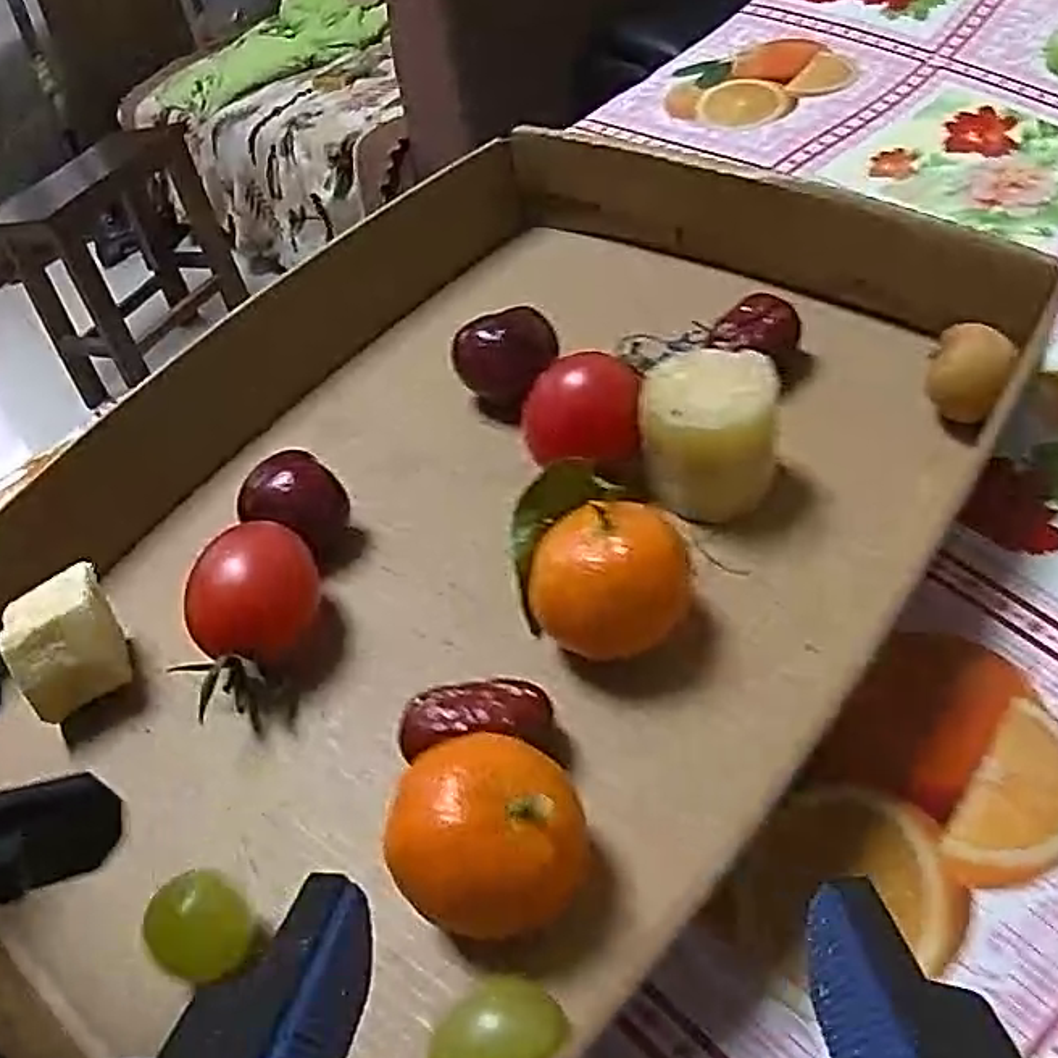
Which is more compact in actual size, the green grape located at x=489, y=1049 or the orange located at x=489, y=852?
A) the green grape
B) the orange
A
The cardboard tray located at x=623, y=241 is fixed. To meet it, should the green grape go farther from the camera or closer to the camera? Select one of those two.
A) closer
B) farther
B
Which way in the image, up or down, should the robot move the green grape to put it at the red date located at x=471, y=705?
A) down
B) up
B
